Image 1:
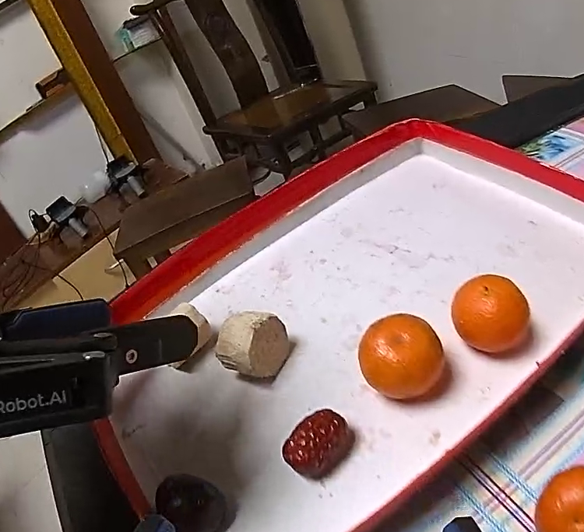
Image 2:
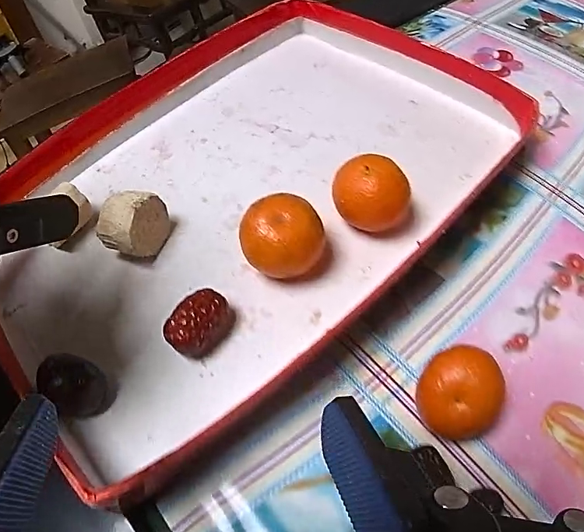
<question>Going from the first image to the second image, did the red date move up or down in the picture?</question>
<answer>up</answer>
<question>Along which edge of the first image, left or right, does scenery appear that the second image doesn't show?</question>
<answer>left</answer>
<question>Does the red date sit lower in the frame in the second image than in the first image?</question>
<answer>no</answer>
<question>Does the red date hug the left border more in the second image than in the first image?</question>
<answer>yes</answer>
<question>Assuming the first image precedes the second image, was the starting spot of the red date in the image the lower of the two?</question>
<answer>yes</answer>
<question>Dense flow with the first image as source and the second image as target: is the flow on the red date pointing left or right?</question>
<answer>left</answer>
